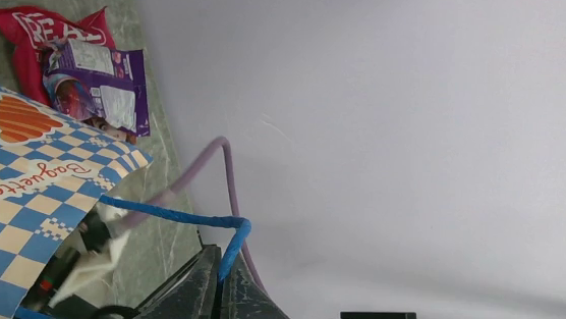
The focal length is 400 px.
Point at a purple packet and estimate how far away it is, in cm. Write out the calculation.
Pixel: (91, 80)
Edge pixels: (43, 78), (146, 94)
Size in the image = sqrt((146 - 43)^2 + (94 - 78)^2) = 104 px
Physical size ≈ 14.8 cm
Distance from the camera = focal length * physical size / size in the image = 400 * 14.8 / 104 = 56.9 cm
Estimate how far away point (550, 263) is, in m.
0.731
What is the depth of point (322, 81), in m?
0.732
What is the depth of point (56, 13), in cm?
54.6
